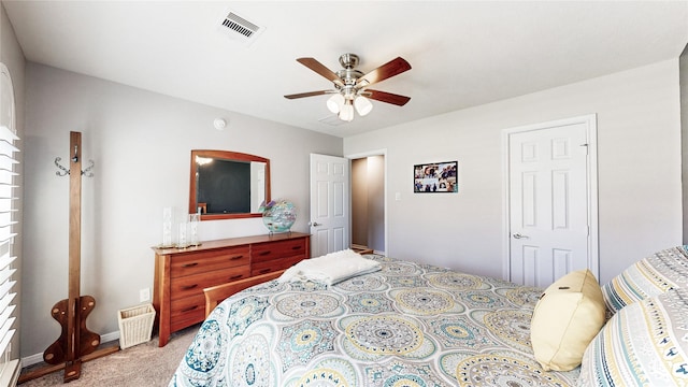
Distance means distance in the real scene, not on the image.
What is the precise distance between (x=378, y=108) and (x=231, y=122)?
179 centimetres

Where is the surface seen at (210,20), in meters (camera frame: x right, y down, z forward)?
(-0.82, -1.06, 1.62)

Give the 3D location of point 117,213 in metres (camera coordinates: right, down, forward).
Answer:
(-2.10, 0.18, 2.44)

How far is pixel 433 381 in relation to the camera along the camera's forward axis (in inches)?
33.2

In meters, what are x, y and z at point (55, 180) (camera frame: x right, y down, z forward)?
(-2.35, -0.11, 2.15)

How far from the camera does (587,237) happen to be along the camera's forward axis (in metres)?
2.42

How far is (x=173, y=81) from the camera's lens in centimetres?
242

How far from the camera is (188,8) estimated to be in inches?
59.1

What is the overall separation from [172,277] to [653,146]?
165 inches

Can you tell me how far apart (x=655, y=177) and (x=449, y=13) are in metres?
2.18

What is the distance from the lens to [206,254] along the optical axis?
2545 millimetres

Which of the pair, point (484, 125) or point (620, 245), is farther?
point (484, 125)

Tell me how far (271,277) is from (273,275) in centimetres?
3

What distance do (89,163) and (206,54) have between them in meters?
1.49

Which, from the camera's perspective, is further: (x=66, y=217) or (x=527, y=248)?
(x=527, y=248)

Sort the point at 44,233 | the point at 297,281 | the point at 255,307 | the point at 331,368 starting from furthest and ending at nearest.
1. the point at 44,233
2. the point at 297,281
3. the point at 255,307
4. the point at 331,368

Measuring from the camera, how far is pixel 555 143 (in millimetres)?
2596

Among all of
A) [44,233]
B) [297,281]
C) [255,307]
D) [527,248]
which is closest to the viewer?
[255,307]

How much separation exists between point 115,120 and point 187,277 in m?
1.60

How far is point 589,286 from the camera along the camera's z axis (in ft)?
3.50

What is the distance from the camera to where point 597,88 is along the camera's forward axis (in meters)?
2.35

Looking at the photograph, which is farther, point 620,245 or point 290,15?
point 620,245

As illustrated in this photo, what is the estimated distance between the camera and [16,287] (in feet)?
6.10
